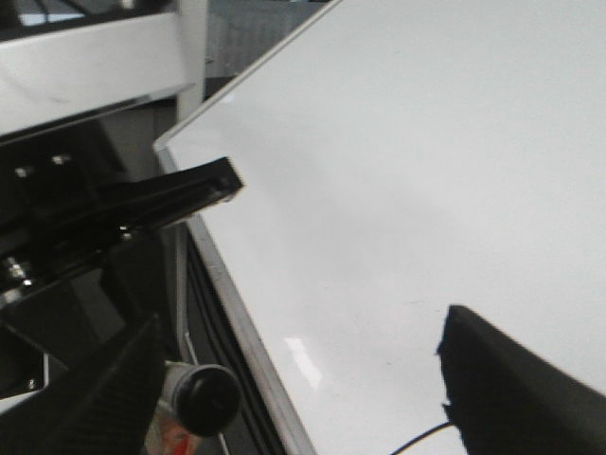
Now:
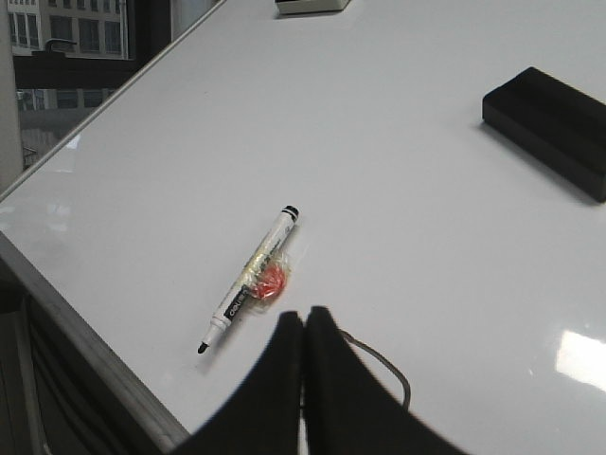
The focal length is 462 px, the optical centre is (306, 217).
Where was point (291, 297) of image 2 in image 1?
hidden
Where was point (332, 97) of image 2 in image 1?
[550, 107]
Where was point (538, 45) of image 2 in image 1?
out of view
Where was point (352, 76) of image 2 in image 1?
[584, 82]
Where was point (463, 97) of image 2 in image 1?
out of view
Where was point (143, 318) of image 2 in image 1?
[293, 318]
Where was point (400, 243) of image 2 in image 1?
out of view
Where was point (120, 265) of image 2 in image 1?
[278, 248]
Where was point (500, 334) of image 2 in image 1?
out of view
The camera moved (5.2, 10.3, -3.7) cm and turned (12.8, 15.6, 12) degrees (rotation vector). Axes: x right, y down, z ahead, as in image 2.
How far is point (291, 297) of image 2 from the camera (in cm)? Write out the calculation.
Match in image 1: hidden, so can't triangulate
Depth ≈ 36.6 cm
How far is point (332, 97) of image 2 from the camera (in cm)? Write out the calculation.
Match in image 1: (550, 107)
Lens distortion: small
Corrected for the turn = (550, 107) rotated by (-12.8, -15.6, -12) degrees = (387, 187)
Shift in y = 187 - 97 = 90 px
Pixels from centre = 187 - 217 = -30 px
Depth = (focal length · move down - pixels from centre · move ahead) / shift = (462 · 10.3 - (-30) · (-3.7)) / 90 = (4758.6 - 111) / 90 = 4647.6 / 90 = 51.6 cm
